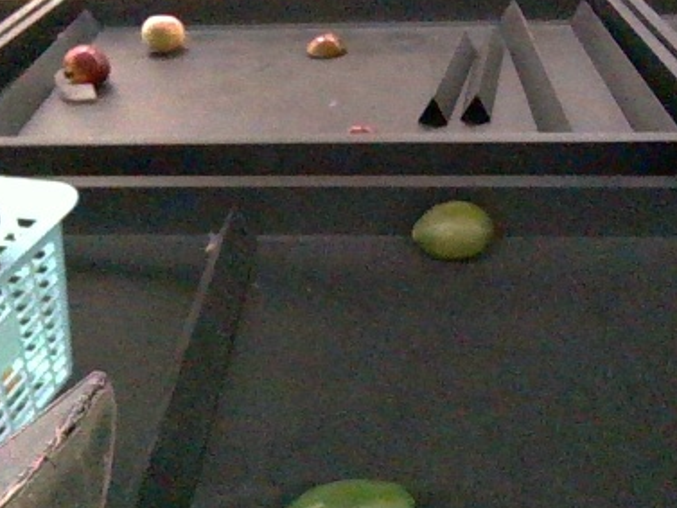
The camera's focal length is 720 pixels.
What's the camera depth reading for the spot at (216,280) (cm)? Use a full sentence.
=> From the lens, the spot at (216,280) is about 72.5 cm away.
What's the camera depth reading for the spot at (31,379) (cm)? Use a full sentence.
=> From the lens, the spot at (31,379) is about 57.4 cm away.
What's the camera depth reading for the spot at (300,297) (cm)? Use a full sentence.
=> From the lens, the spot at (300,297) is about 78.6 cm away.
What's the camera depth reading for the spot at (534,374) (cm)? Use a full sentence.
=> From the lens, the spot at (534,374) is about 67.3 cm away.
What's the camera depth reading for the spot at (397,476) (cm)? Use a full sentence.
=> From the lens, the spot at (397,476) is about 58.1 cm away.
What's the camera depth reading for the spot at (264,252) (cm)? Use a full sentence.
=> From the lens, the spot at (264,252) is about 85.5 cm away.
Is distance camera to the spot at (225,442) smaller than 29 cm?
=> no
